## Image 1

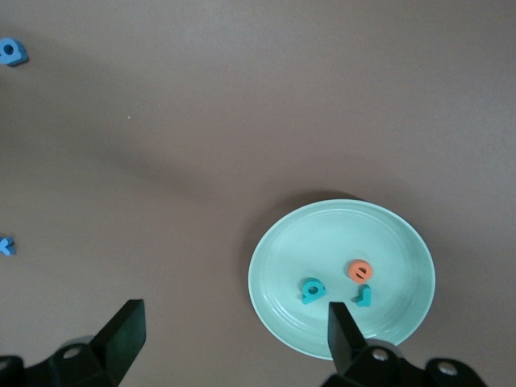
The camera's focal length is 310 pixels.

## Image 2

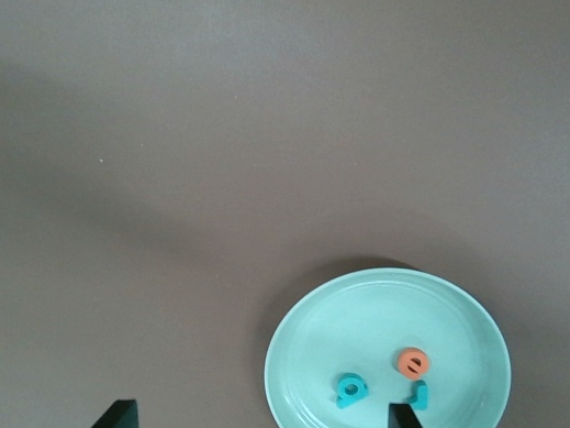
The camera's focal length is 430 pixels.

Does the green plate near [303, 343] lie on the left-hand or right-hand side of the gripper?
right
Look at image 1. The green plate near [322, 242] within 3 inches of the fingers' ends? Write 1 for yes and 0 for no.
0
